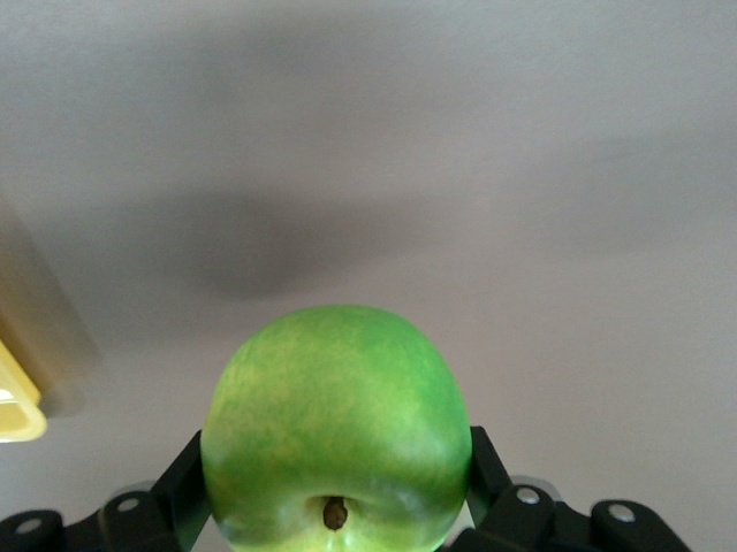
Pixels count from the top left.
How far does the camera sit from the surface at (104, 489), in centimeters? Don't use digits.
fifty-one centimetres
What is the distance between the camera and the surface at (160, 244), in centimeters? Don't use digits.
thirty-three centimetres
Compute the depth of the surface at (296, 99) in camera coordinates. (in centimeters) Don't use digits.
twenty-seven centimetres
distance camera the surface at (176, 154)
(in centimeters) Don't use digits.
twenty-nine centimetres
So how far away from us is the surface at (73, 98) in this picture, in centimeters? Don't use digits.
twenty-eight centimetres
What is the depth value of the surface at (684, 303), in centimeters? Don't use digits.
thirty-four centimetres
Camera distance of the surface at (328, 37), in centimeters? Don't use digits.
twenty-five centimetres
